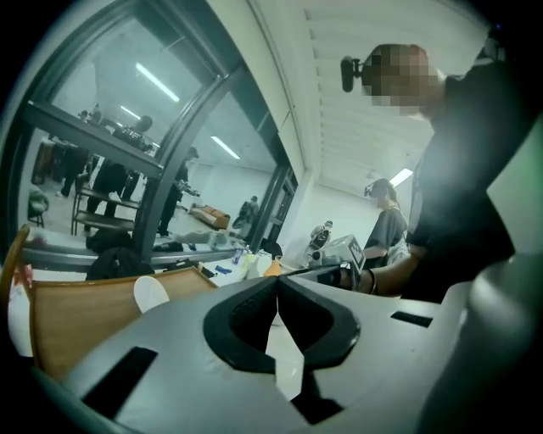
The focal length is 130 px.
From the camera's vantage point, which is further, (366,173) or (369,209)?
(369,209)

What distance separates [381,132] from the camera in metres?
1.386

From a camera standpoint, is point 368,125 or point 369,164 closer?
point 368,125

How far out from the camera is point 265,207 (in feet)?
7.080

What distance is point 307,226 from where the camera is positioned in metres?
3.676

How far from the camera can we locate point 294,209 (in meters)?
2.948

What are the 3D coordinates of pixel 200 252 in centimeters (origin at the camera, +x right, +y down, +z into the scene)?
(-78.0, 39.8, 123.6)

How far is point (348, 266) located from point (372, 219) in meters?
3.982

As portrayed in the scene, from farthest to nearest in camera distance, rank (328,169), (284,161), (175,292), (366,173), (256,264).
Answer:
1. (328,169)
2. (366,173)
3. (284,161)
4. (256,264)
5. (175,292)

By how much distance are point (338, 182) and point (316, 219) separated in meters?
1.322

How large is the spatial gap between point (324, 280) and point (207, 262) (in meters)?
1.303

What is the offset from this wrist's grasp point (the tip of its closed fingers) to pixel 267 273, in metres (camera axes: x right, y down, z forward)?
(-0.071, 0.594, 1.233)

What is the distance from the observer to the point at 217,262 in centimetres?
128.1

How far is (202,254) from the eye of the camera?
3.870 feet

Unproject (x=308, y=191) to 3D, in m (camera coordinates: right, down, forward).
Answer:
(0.893, -0.616, 3.168)

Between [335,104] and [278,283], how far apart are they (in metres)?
2.244

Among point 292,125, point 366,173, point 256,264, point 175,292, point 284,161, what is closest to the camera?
point 175,292

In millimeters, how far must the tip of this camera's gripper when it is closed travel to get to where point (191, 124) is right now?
904

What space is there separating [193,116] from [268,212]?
172.6 centimetres

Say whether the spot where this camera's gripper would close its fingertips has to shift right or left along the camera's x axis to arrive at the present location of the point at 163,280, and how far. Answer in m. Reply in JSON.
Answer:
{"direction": "left", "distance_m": 0.401}

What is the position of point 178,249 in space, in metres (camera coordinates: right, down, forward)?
(-0.887, 0.324, 1.016)

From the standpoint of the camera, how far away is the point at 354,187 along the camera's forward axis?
3375 millimetres

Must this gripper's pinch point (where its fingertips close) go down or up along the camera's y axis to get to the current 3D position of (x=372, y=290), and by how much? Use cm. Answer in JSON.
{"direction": "down", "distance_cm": 11.4}

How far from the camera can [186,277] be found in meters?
0.433

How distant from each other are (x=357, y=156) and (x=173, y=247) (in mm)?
3226

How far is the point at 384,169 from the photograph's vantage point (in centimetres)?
204.1

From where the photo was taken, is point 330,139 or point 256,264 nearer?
point 256,264
